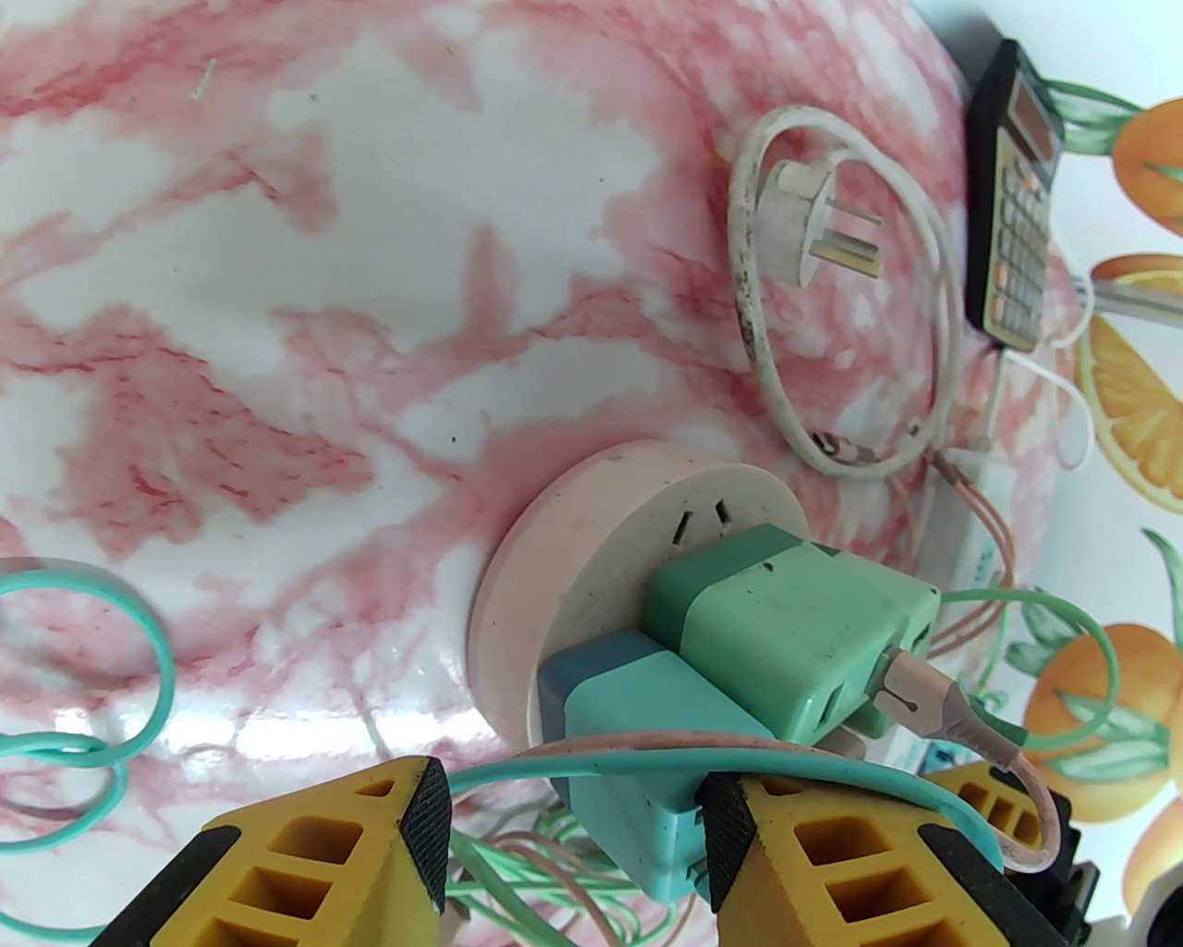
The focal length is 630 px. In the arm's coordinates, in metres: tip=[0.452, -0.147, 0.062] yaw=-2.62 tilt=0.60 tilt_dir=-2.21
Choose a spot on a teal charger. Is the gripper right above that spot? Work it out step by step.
Teal charger: pixel (650, 695)
Going straight down, the gripper lands at: (408, 623)
Error right in the picture ≈ 0.028 m
Error up in the picture ≈ 0.000 m
Picture right, in the arm's axes = (cos(yaw), sin(yaw)) = (cos(-2.62), sin(-2.62)) = (-0.867, -0.498)
Picture up, in the arm's axes = (-sin(yaw), cos(yaw)) = (0.498, -0.867)
Move = error right · picture right + error up · picture up = 0.028 · (-0.867, -0.498) + 0.000 · (0.498, -0.867) = (-0.024, -0.014) m
New position = tip + move = (0.452, -0.147) + (-0.024, -0.014) = (0.428, -0.161) m
Distance to move = √((-0.024)² + (-0.014)²) = 0.028 m
Lined up (within 0.02 m)? 0.028 ≥ 0.02, so no
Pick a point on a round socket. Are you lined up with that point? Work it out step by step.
Round socket: pixel (591, 545)
Going straight down, the gripper lands at: (408, 623)
Error right in the picture ≈ 0.030 m
Error up in the picture ≈ 0.023 m
Picture right, in the arm's axes = (cos(yaw), sin(yaw)) = (cos(-2.62), sin(-2.62)) = (-0.867, -0.498)
Picture up, in the arm's axes = (-sin(yaw), cos(yaw)) = (0.498, -0.867)
Move = error right · picture right + error up · picture up = 0.030 · (-0.867, -0.498) + 0.023 · (0.498, -0.867) = (-0.015, -0.035) m
New position = tip + move = (0.452, -0.147) + (-0.015, -0.035) = (0.437, -0.182) m
Distance to move = √((-0.015)² + (-0.035)²) = 0.038 m
Lined up (within 0.02 m)? 0.038 ≥ 0.02, so no
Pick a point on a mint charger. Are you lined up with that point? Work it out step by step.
Mint charger: pixel (795, 620)
Going straight down, the gripper lands at: (408, 623)
Error right in the picture ≈ 0.055 m
Error up in the picture ≈ 0.012 m
Picture right, in the arm's axes = (cos(yaw), sin(yaw)) = (cos(-2.62), sin(-2.62)) = (-0.867, -0.498)
Picture up, in the arm's axes = (-sin(yaw), cos(yaw)) = (0.498, -0.867)
Move = error right · picture right + error up · picture up = 0.055 · (-0.867, -0.498) + 0.012 · (0.498, -0.867) = (-0.042, -0.038) m
New position = tip + move = (0.452, -0.147) + (-0.042, -0.038) = (0.410, -0.185) m
Distance to move = √((-0.042)² + (-0.038)²) = 0.057 m
Lined up (within 0.02 m)? 0.057 ≥ 0.02, so no
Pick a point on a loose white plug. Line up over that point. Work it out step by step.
Loose white plug: pixel (803, 222)
Going straight down, the gripper lands at: (408, 623)
Error right in the picture ≈ 0.117 m
Error up in the picture ≈ 0.101 m
Picture right, in the arm's axes = (cos(yaw), sin(yaw)) = (cos(-2.62), sin(-2.62)) = (-0.867, -0.498)
Picture up, in the arm's axes = (-sin(yaw), cos(yaw)) = (0.498, -0.867)
Move = error right · picture right + error up · picture up = 0.117 · (-0.867, -0.498) + 0.101 · (0.498, -0.867) = (-0.051, -0.146) m
New position = tip + move = (0.452, -0.147) + (-0.051, -0.146) = (0.401, -0.293) m
Distance to move = √((-0.051)² + (-0.146)²) = 0.155 m
Already lined up (within 0.02 m)? 0.155 ≥ 0.02, so no
